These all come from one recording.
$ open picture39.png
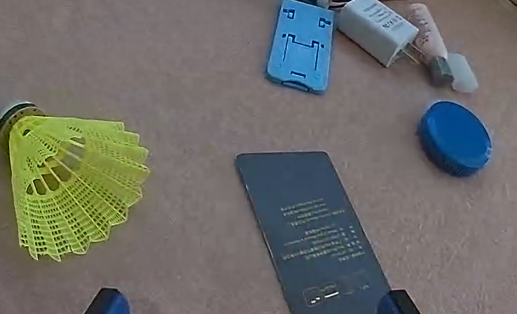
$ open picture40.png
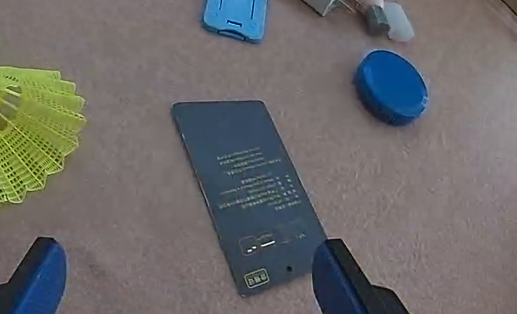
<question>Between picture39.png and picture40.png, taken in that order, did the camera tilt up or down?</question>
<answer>down</answer>
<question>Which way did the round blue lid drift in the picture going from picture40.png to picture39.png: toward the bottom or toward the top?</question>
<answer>toward the bottom</answer>
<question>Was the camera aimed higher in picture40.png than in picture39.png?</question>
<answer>no</answer>
